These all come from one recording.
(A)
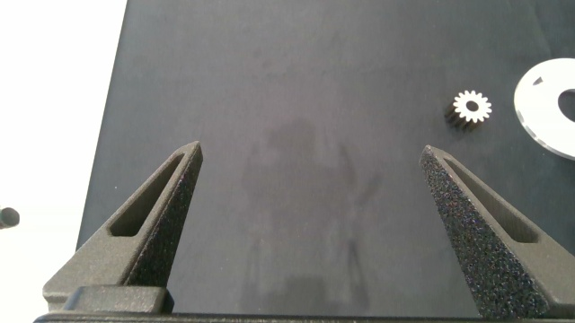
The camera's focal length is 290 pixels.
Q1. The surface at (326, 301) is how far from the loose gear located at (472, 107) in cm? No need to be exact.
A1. 28cm

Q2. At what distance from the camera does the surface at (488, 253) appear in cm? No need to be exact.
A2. 8cm

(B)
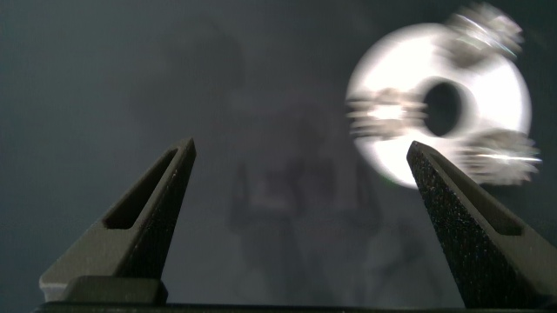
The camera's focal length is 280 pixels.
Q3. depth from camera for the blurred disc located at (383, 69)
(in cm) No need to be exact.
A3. 23cm

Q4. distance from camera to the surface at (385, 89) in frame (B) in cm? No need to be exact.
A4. 23cm

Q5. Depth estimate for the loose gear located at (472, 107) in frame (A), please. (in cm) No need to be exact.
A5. 34cm

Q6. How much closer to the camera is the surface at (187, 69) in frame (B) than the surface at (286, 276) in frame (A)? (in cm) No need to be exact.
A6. 6cm

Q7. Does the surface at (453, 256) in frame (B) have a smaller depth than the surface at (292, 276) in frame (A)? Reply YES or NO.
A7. YES

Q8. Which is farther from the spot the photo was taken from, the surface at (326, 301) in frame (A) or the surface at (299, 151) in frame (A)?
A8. The surface at (299, 151) in frame (A)

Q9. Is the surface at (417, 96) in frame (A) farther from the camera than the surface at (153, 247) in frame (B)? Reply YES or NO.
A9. YES

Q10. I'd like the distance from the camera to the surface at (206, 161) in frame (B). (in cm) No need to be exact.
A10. 25cm

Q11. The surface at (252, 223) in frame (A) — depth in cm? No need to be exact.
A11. 34cm

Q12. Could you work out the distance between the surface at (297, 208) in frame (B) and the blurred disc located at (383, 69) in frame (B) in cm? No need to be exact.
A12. 14cm

